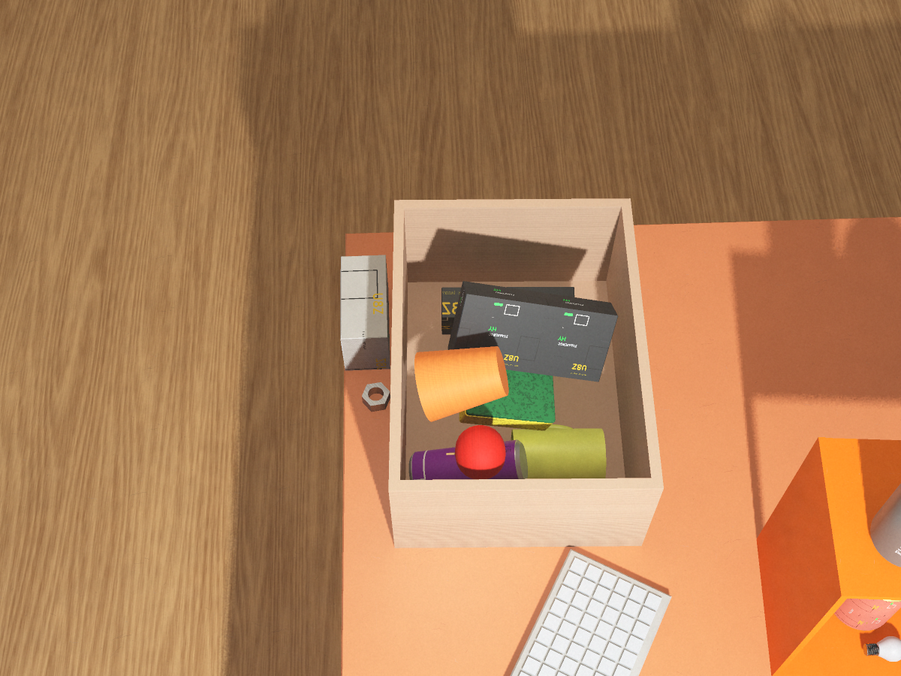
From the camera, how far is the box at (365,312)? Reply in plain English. The camera's distance to the box at (365,312) comes out to 149cm.
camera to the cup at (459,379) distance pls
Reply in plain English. In this image, the depth of the cup at (459,379) is roughly 130cm.
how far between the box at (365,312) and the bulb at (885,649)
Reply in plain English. Measured point to point, the box at (365,312) and the bulb at (885,649) are 74cm apart.
